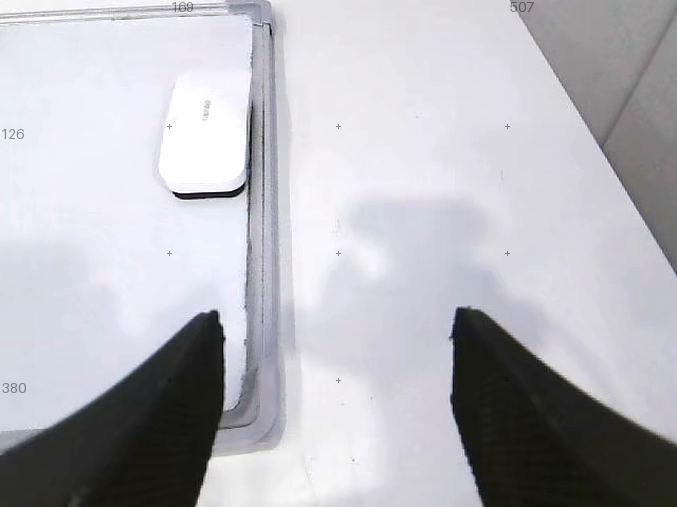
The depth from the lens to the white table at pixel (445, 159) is 41.8 cm.
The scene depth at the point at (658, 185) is 45.0 cm.
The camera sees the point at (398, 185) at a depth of 39.9 cm.
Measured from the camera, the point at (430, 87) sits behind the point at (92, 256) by 12.2 cm.
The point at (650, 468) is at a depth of 6.4 cm.
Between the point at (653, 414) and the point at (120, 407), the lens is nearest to the point at (120, 407).
